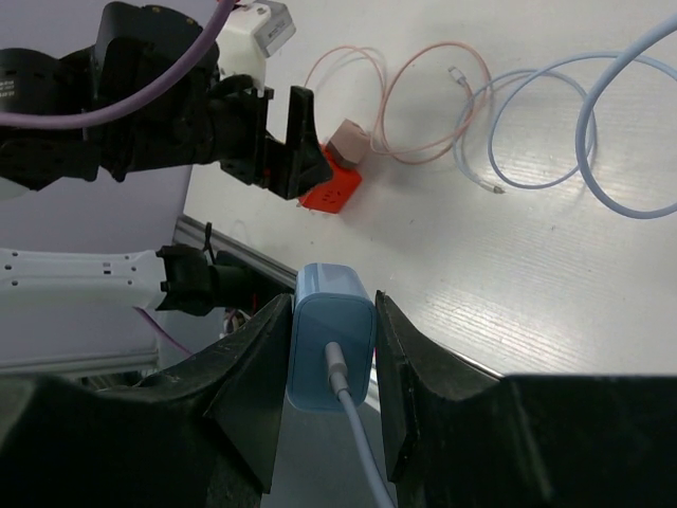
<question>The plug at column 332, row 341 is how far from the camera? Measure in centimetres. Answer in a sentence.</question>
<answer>The plug at column 332, row 341 appears at a camera distance of 13.5 cm.</answer>
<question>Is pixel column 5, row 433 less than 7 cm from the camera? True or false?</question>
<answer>true</answer>
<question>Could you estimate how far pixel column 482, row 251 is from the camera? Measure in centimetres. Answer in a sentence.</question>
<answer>The estimated depth of pixel column 482, row 251 from the camera is 39.6 cm.</answer>
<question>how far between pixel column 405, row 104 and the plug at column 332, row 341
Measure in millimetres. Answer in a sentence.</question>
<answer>The vector from pixel column 405, row 104 to the plug at column 332, row 341 has a length of 399 mm.</answer>
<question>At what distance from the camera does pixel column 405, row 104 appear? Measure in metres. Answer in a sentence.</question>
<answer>Looking through the camera, pixel column 405, row 104 is about 0.474 m away.</answer>
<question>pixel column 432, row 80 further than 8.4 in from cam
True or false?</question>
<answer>true</answer>
